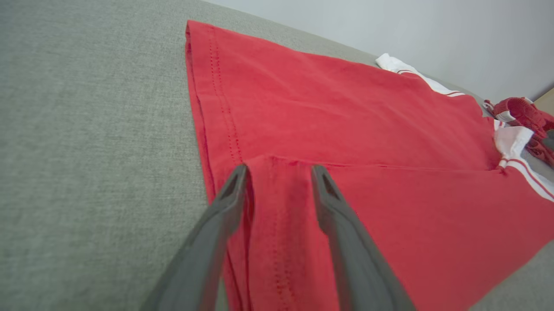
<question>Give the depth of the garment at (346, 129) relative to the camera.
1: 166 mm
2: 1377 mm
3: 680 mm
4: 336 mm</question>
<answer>1</answer>
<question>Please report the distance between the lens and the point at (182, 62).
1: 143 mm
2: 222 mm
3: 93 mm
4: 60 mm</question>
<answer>1</answer>
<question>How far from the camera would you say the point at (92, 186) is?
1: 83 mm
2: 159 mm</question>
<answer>1</answer>
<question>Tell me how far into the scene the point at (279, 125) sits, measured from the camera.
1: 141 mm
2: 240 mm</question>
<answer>1</answer>
